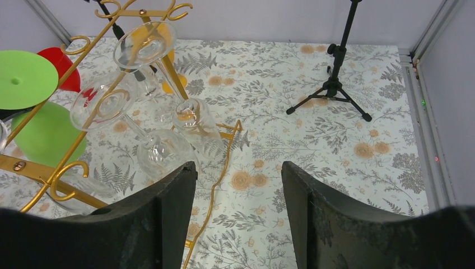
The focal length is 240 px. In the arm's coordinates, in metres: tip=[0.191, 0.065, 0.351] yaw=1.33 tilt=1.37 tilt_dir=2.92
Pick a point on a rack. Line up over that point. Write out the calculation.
Rack: at (46, 175)
Where the gripper would land: (255, 234)
Error right in the image ≈ -0.164 m
Error up in the image ≈ 0.011 m
Image right, in the arm's axes = (cos(yaw), sin(yaw)) = (cos(1.33), sin(1.33)) = (0.238, 0.971)
Image up, in the arm's axes = (-sin(yaw), cos(yaw)) = (-0.971, 0.238)
Move = error right × image right + error up × image up = -0.164 × (0.238, 0.971) + 0.011 × (-0.971, 0.238) = (-0.050, -0.157) m
New position = tip + move = (0.191, 0.065) + (-0.050, -0.157) = (0.141, -0.092) m
Length of the move = √((-0.050)² + (-0.157)²) = 0.165 m
Already lined up (within 0.02 m)? 0.165 ≥ 0.02, so no
